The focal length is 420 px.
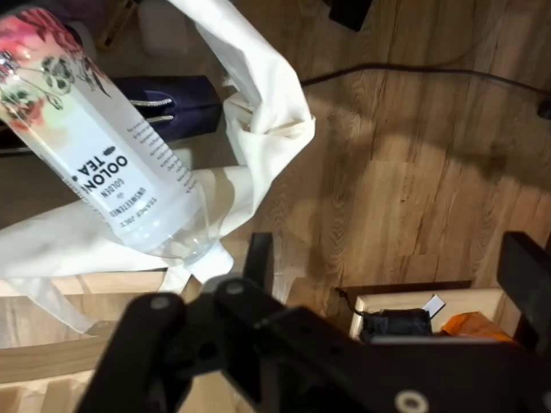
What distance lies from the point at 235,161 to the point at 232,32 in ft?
0.557

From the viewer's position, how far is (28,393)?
457 mm

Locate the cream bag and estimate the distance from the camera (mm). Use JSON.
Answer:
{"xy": [267, 115], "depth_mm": 316}

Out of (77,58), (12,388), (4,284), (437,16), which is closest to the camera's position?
(77,58)

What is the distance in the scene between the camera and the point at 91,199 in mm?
285

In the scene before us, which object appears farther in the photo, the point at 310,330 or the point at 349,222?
the point at 349,222

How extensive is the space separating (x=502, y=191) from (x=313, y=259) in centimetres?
70.5

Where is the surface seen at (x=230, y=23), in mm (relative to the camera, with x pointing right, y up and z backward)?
(-26, 109, -254)

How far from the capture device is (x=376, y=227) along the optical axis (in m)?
1.301

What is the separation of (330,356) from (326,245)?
3.946 feet

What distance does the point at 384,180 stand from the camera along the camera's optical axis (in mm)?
1243

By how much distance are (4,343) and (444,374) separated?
1260mm

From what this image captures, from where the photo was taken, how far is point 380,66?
1.098 m

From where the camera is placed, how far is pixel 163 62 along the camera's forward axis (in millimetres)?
443

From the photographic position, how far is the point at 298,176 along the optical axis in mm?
1156

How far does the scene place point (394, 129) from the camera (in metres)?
1.186

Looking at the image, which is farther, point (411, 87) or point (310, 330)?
point (411, 87)

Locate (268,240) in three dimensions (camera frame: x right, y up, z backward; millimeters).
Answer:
(-2, -12, -147)

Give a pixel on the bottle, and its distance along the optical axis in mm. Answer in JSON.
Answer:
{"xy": [107, 149], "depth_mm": 274}
